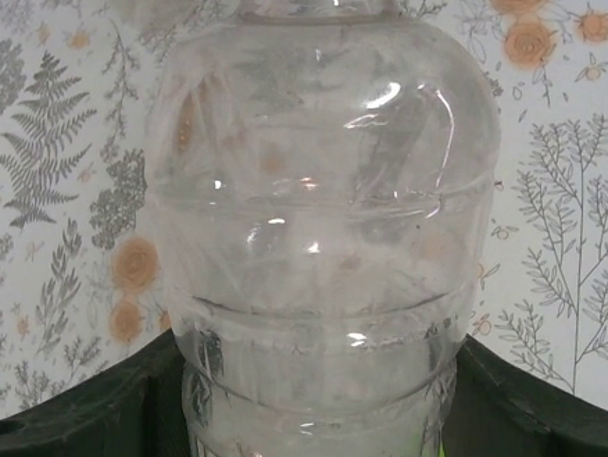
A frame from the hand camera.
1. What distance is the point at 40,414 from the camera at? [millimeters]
It's about 82 millimeters away.
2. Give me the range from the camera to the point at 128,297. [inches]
About 16 inches.
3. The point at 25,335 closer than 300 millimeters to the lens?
No
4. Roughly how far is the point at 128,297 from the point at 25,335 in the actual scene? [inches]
Approximately 4 inches.
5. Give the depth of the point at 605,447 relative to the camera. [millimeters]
Approximately 57 millimeters.
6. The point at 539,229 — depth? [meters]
It's about 0.31 meters away.
